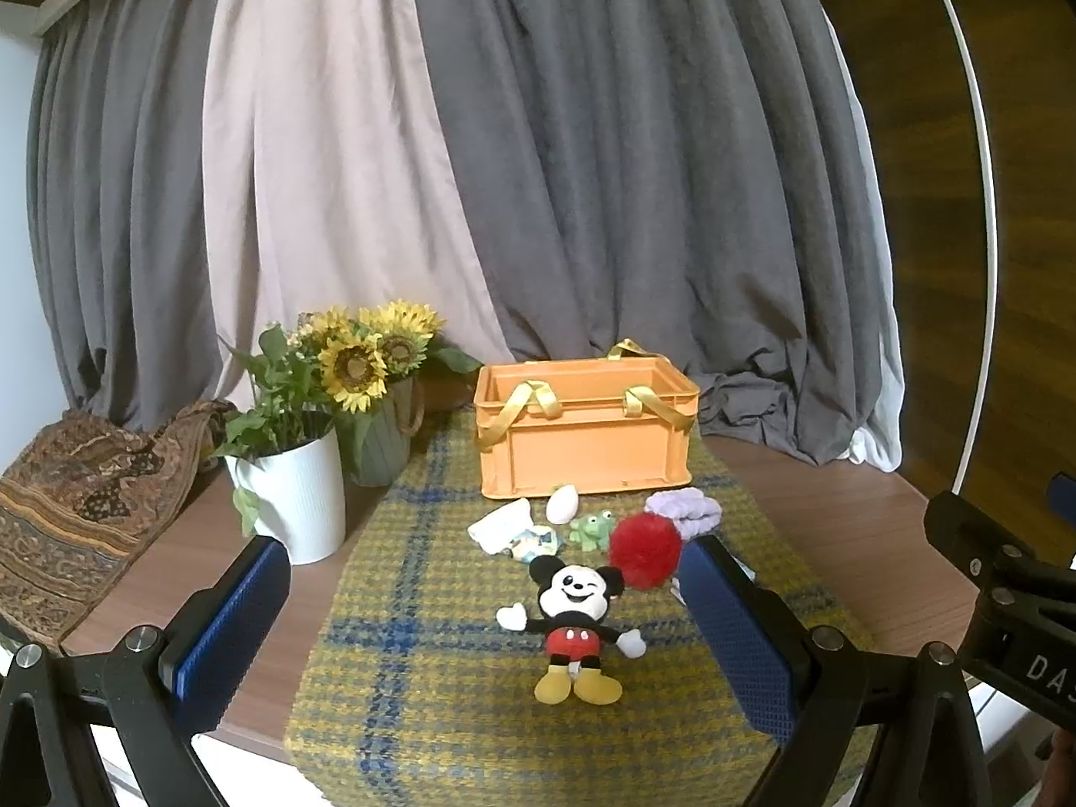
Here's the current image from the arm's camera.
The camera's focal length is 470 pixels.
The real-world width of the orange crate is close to 28.6 centimeters.
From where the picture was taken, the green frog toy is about 49.0 centimeters away.
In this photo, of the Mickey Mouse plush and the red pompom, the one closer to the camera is the Mickey Mouse plush.
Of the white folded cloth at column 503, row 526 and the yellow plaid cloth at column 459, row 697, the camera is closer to the yellow plaid cloth.
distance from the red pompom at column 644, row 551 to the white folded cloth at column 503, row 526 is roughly 16.9 centimeters
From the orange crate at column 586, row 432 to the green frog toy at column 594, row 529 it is 14.0 centimeters.
